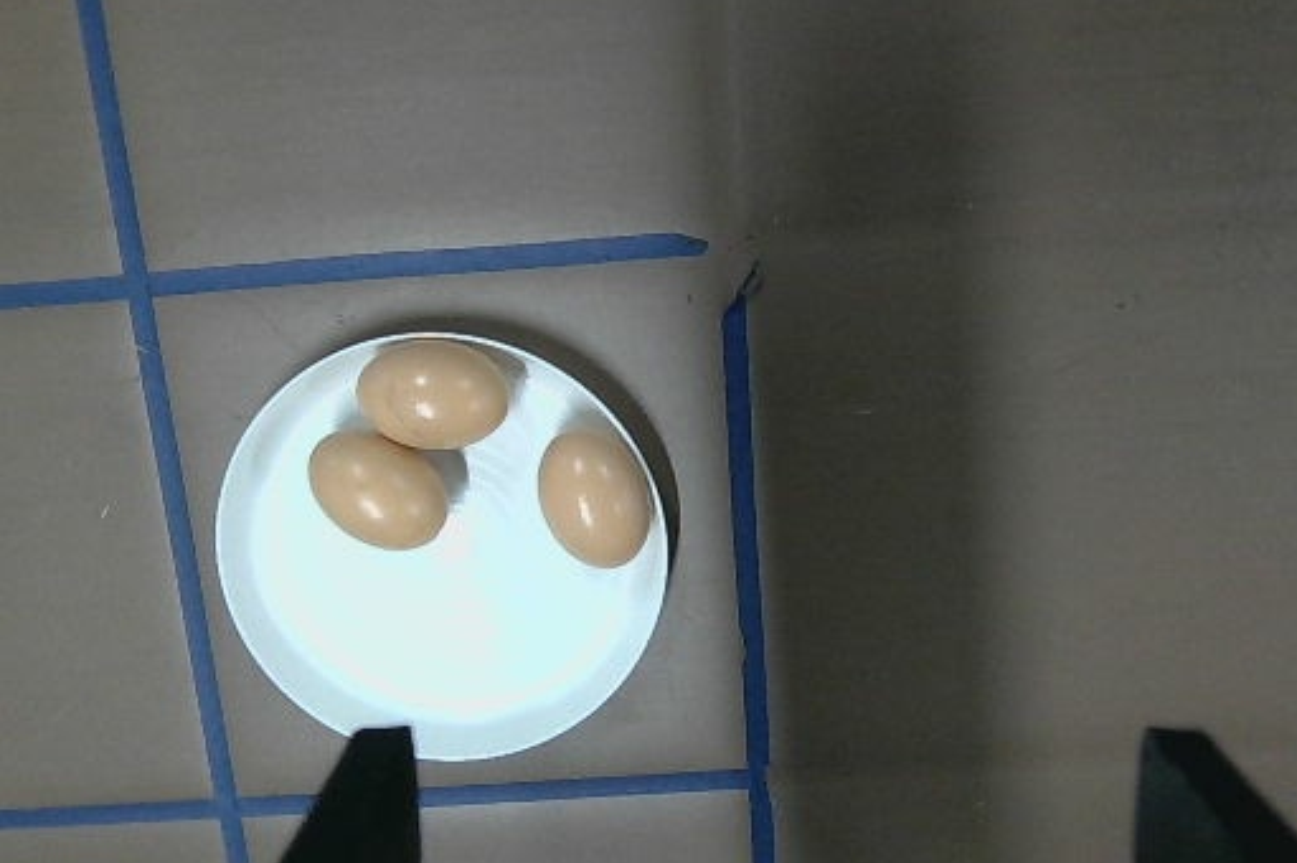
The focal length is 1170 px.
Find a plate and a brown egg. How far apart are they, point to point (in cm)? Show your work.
Plate: at (486, 640), depth ≈ 50.0 cm
Brown egg: at (379, 491), depth ≈ 44.9 cm
Gap in the image plane ≈ 7.6 cm
Depth gap = 50.0 - 44.9 = 5.1 cm
Distance = sqrt(gap in the image plane^2 + depth gap^2) = sqrt(7.6^2 + 5.1^2) = 9.2 cm
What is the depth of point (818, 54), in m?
0.45
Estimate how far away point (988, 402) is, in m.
0.47
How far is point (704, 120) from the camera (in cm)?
45.1
